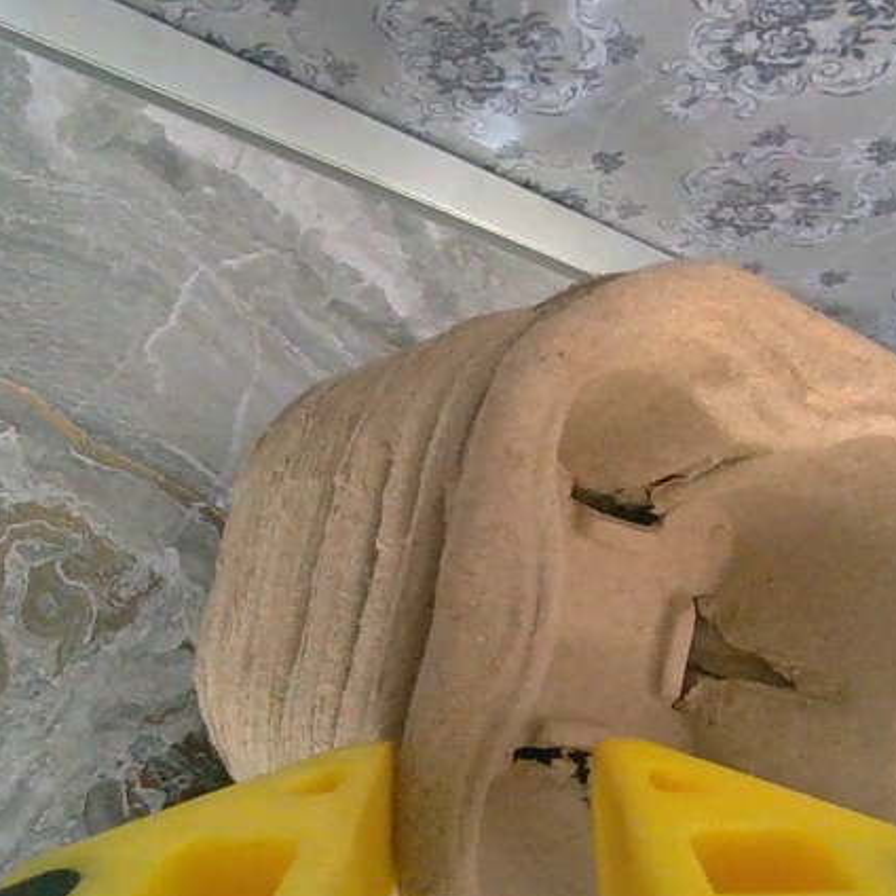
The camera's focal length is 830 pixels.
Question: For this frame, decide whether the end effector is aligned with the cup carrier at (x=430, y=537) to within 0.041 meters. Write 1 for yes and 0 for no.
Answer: 1

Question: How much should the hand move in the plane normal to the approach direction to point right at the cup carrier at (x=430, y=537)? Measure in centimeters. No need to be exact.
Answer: left 1 centimeter, up 2 centimeters

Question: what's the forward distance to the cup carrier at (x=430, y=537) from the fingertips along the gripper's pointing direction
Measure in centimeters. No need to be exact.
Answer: about 2 centimeters

